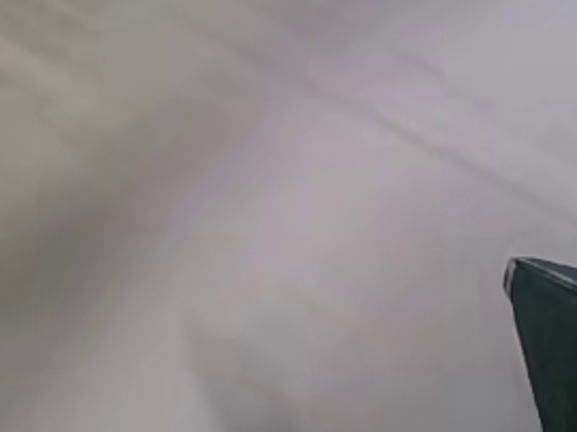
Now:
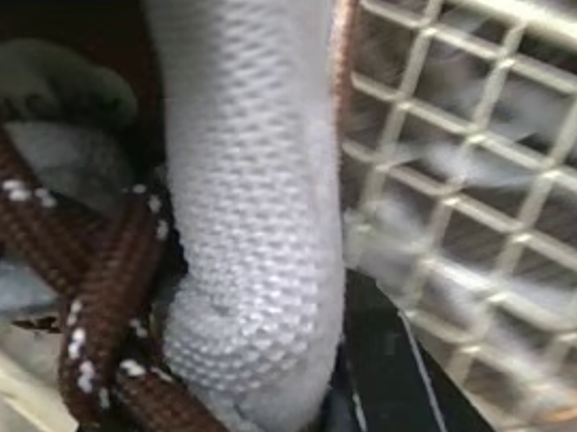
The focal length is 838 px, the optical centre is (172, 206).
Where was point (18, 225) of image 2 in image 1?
moved
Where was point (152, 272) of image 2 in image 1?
moved
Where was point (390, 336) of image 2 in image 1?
on the gripper
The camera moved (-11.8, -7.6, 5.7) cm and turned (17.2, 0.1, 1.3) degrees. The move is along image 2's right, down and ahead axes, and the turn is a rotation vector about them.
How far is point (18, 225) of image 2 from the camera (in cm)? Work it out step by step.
In image 1: it moved, so can't triangulate
Depth ≈ 6.8 cm
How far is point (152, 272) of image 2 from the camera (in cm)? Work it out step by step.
In image 1: it moved, so can't triangulate
Depth ≈ 6.6 cm
